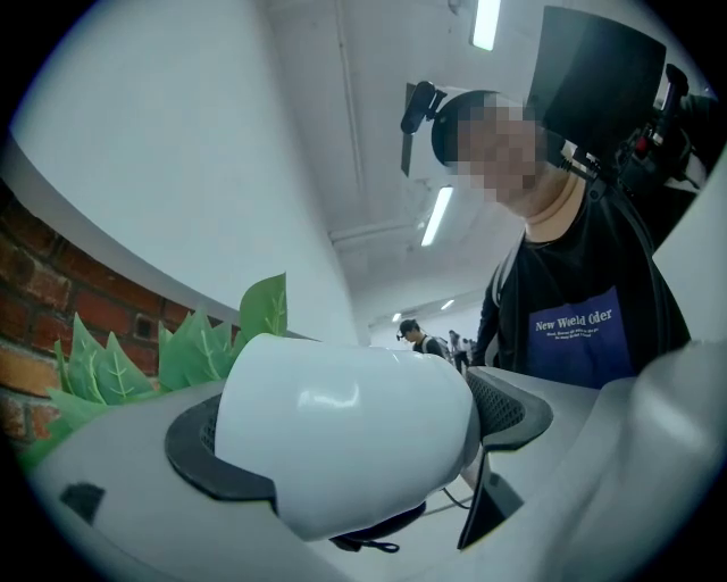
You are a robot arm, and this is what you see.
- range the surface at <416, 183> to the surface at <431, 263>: 7.7 feet.
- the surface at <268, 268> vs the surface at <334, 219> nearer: The surface at <268, 268>.
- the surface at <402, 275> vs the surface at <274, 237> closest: The surface at <274, 237>.
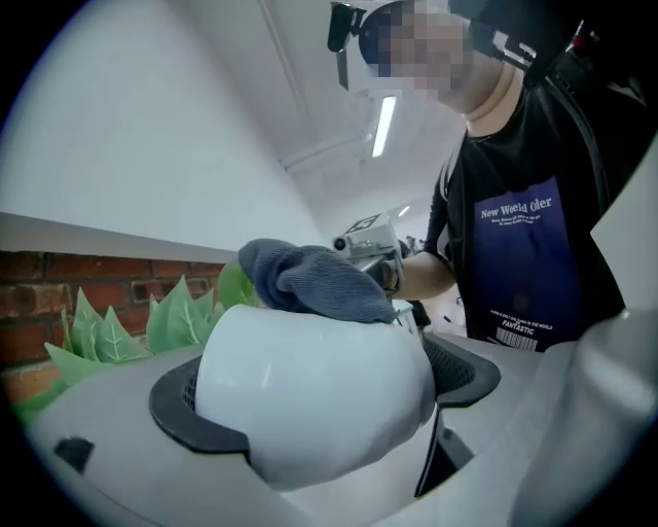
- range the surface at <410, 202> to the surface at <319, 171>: 7.9 feet.
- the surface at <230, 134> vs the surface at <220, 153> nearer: The surface at <220, 153>.
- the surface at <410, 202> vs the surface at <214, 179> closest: The surface at <214, 179>.
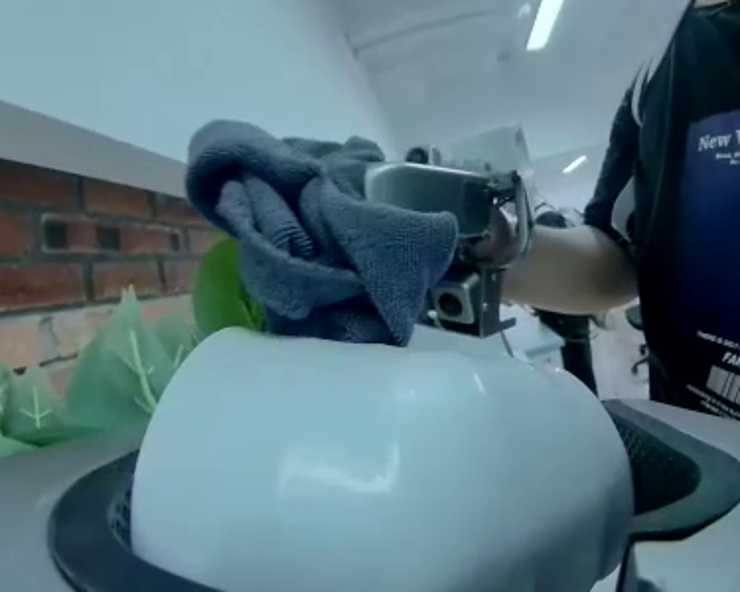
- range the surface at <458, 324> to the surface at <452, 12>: 7.5 feet.
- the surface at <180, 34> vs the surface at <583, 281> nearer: The surface at <583, 281>.
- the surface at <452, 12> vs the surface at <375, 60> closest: The surface at <452, 12>.
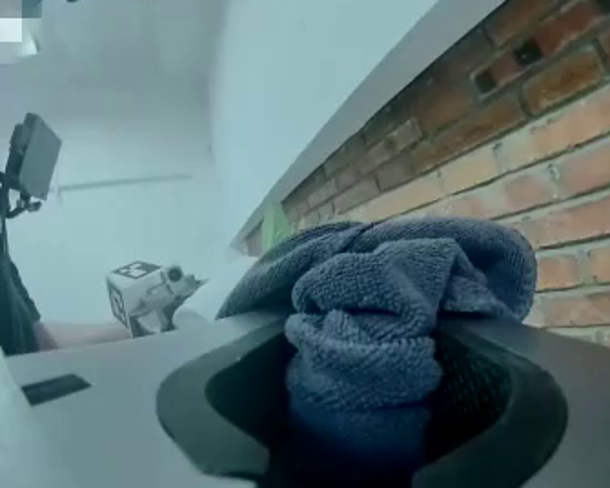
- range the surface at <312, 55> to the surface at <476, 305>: 1.9 feet.
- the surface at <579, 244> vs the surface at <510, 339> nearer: The surface at <510, 339>.
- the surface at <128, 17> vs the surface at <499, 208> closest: The surface at <499, 208>.
